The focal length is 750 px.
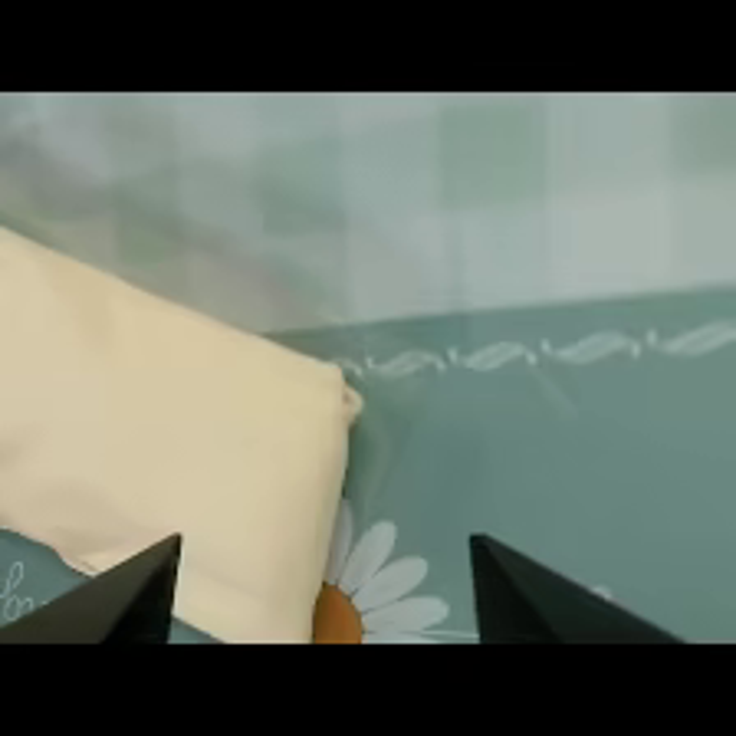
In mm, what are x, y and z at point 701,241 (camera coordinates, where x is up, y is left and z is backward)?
(58, -131, -260)

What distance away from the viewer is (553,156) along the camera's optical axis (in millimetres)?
281

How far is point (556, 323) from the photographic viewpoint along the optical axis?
28.3cm

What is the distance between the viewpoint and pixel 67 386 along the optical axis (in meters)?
0.349

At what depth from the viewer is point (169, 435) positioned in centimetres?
33.8

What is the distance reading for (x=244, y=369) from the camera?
32.6cm

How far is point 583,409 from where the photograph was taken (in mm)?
280

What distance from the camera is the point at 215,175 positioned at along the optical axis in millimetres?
350

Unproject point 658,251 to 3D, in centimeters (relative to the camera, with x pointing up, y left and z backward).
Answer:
(5.6, -12.0, -26.6)

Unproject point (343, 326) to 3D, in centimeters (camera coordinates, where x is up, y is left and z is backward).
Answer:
(3.6, -1.0, -32.6)

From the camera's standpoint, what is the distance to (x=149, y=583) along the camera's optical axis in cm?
16.5

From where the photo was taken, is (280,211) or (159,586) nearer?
(159,586)

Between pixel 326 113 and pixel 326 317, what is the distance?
0.087 metres

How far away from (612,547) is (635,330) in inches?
3.13

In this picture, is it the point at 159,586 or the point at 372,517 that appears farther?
the point at 372,517

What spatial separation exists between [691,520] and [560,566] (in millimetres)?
49

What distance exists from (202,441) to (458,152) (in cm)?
16.2

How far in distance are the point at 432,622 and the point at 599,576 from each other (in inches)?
2.82

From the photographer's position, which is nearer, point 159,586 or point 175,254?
point 159,586

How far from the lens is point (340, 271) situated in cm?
32.5

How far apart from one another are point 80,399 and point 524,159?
21.8 cm
